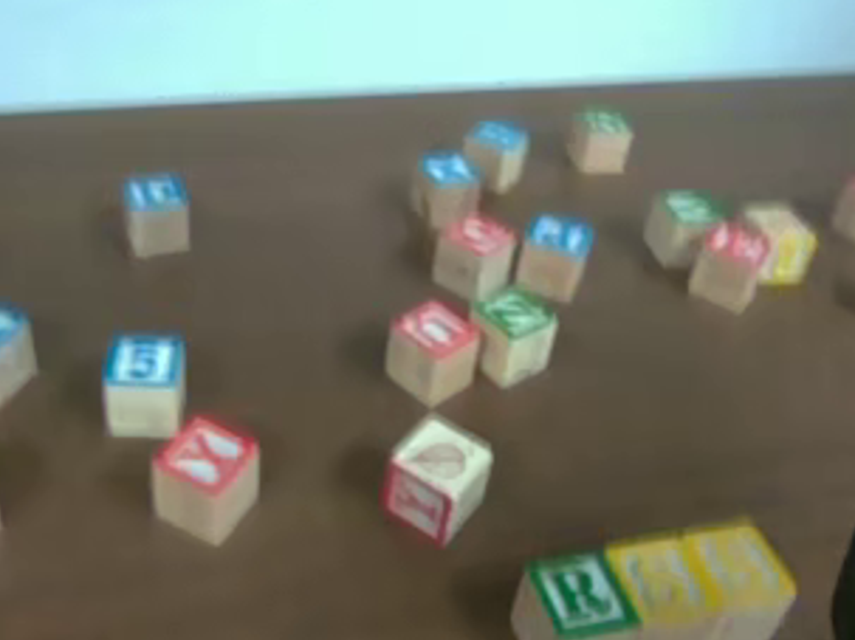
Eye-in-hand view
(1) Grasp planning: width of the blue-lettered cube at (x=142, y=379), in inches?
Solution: 1.2 inches
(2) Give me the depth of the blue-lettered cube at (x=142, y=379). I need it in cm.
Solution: 38.1 centimeters
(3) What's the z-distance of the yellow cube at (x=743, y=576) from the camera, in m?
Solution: 0.321 meters
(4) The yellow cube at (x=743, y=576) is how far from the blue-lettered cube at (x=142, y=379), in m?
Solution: 0.240 meters
